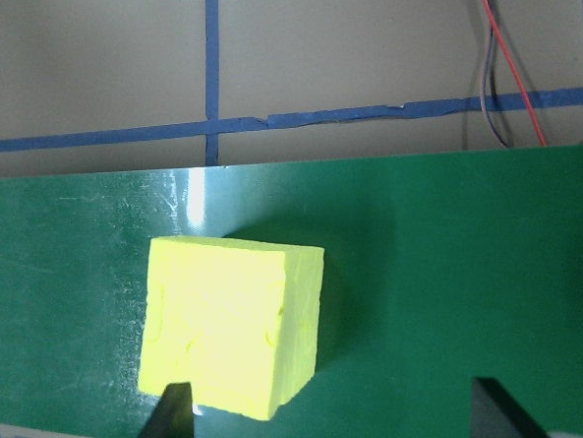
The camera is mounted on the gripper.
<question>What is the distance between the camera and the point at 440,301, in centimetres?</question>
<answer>Roughly 20.6 cm from the viewpoint.</answer>
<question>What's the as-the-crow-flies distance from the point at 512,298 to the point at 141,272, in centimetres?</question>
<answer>My estimate is 18.7 cm.</answer>
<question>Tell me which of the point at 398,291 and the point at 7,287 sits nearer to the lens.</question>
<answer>The point at 398,291 is in front.</answer>
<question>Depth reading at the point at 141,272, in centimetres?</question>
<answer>Close to 24.9 cm.</answer>
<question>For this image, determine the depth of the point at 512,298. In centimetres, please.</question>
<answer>Depth: 19.7 cm.</answer>
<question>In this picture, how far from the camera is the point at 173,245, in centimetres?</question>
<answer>19.2 cm or so.</answer>
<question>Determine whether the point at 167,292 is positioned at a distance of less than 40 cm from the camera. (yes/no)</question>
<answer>yes</answer>
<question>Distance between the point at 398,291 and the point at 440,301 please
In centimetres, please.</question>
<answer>My estimate is 1.9 cm.</answer>
